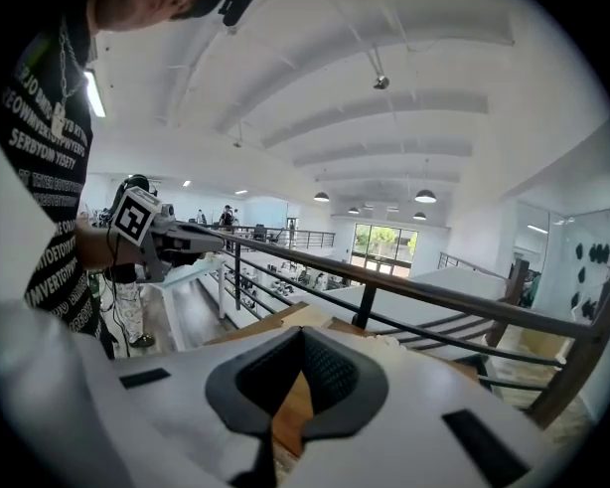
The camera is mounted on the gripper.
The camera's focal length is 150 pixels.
### Pixel x=372, y=315 and pixel x=220, y=138: which is further from the camera?
pixel x=220, y=138

### Pixel x=211, y=145 and pixel x=284, y=166: which is further from the camera?
pixel x=284, y=166

### Pixel x=415, y=176 and pixel x=217, y=289: which is further from the camera?
pixel x=415, y=176

